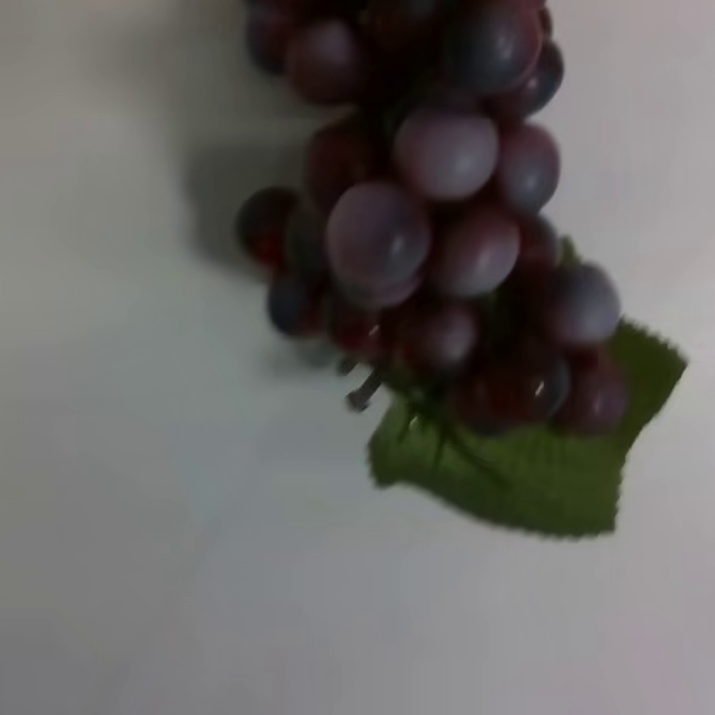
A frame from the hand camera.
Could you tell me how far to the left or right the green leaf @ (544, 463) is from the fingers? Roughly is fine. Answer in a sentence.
The left/right gap between the gripper fingers and the green leaf @ (544, 463) measures 55 millimetres to the right.
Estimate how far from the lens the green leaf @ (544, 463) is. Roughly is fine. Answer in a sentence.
From the viewpoint of this photo, the green leaf @ (544, 463) is 222 millimetres away.
